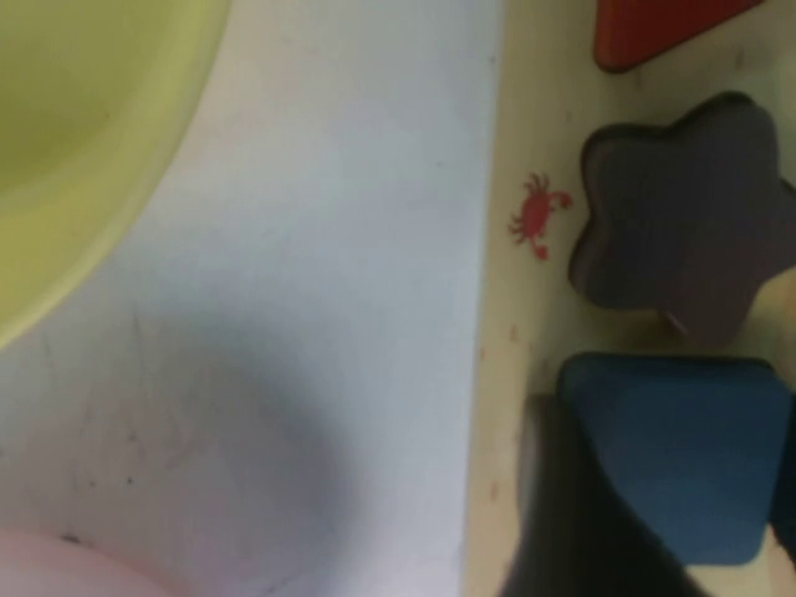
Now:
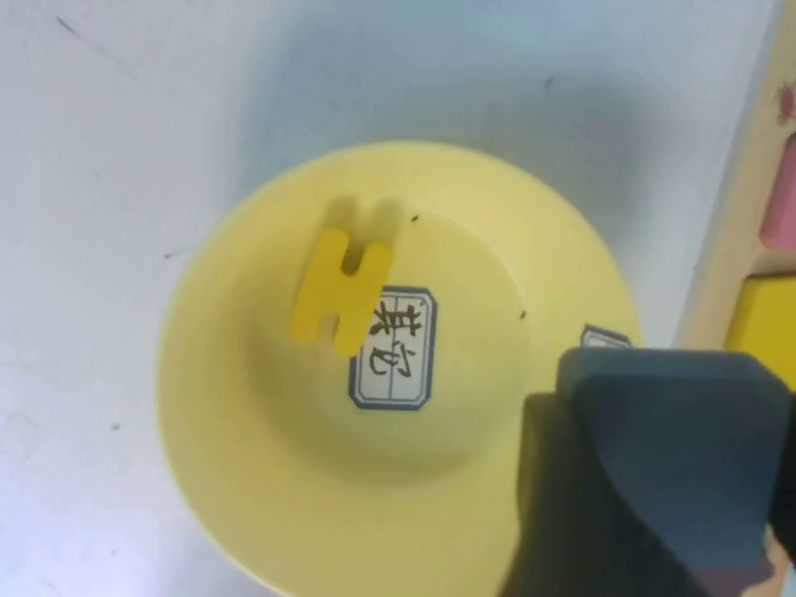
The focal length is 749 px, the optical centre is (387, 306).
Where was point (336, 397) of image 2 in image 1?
out of view
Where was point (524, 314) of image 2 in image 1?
out of view
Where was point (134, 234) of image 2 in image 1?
out of view
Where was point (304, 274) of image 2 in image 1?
out of view
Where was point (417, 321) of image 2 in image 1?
out of view
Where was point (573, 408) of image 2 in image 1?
on the gripper
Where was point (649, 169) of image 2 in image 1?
out of view
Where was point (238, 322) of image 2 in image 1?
out of view
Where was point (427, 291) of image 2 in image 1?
out of view
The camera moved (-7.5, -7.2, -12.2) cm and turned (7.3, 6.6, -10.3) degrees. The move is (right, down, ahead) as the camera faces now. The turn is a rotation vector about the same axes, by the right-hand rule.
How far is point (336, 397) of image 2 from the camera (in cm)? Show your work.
Same point in image 1: out of view, so can't triangulate
Estimated depth ≈ 23.1 cm
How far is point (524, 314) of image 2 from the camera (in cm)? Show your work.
Same point in image 1: out of view, so can't triangulate
Estimated depth ≈ 22.9 cm
